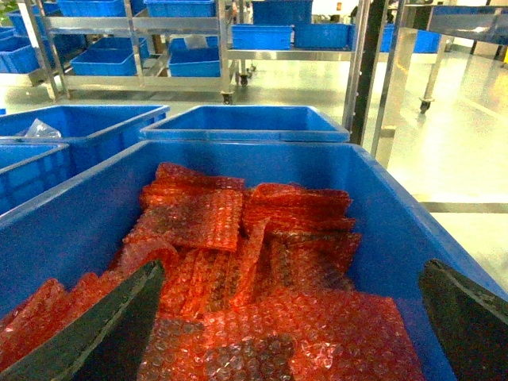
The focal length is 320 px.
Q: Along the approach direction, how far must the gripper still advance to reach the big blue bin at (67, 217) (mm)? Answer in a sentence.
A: Measured along the approach axis, the fingertips are short of the big blue bin at (67, 217) by 178 millimeters.
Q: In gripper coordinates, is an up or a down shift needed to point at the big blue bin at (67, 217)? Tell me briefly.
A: Move the gripper down.
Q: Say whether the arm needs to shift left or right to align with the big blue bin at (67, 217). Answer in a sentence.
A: With the gripper as reference, the big blue bin at (67, 217) sits to the left.
